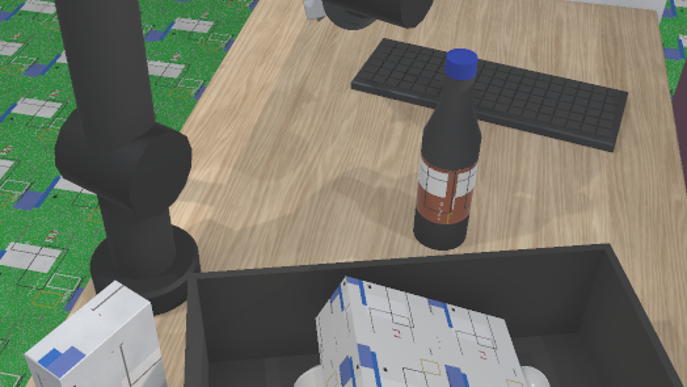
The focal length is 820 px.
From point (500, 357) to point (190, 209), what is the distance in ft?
1.342

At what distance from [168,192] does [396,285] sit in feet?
0.746

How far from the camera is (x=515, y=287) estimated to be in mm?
765

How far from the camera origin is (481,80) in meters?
1.132

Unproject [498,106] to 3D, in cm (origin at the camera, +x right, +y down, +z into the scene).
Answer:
(20.6, -11.5, 108.5)

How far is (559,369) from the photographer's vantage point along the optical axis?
0.787 metres

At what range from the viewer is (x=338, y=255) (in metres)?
0.899

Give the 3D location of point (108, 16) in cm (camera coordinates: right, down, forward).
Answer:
(-18.3, -13.8, 63.2)

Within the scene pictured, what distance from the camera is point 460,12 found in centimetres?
130.9

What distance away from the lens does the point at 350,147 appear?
104.2 cm

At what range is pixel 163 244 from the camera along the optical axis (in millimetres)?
809

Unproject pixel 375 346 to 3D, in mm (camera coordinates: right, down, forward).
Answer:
(25, 122, 654)

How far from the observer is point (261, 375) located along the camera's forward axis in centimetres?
77.5

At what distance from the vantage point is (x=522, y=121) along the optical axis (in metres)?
1.067
